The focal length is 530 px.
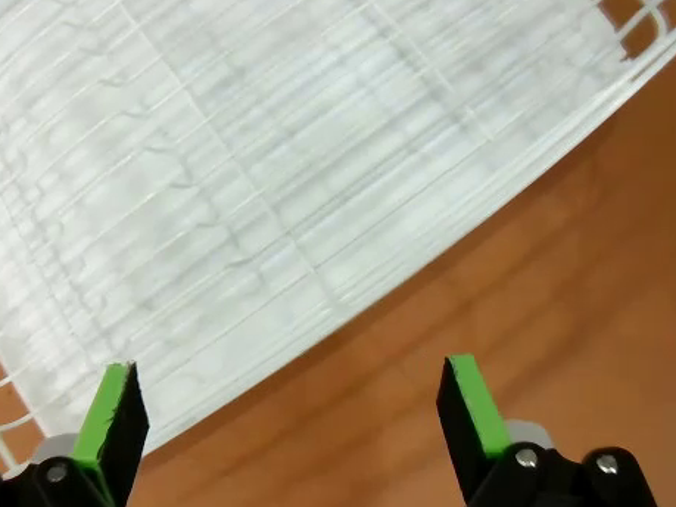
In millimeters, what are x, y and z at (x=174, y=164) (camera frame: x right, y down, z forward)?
(-92, -50, 289)

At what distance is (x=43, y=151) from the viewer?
29.0cm

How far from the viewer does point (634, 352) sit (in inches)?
11.21

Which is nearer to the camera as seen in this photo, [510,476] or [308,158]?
[510,476]

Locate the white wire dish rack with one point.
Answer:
(258, 128)

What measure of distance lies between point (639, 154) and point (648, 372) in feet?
0.433

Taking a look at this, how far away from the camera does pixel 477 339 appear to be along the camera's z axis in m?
0.285

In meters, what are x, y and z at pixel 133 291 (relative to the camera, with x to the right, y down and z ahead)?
(-0.115, 0.022, 0.286)

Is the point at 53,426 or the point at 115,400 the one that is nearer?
the point at 115,400

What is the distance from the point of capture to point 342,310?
0.283 m

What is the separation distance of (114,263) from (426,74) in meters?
0.209

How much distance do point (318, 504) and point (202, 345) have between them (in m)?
0.112

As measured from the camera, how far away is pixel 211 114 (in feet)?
0.953

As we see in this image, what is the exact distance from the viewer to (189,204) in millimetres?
288

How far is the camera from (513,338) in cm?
28.5

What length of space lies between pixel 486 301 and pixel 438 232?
0.047 m

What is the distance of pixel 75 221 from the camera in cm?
28.8

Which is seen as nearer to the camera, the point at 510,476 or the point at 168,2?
the point at 510,476
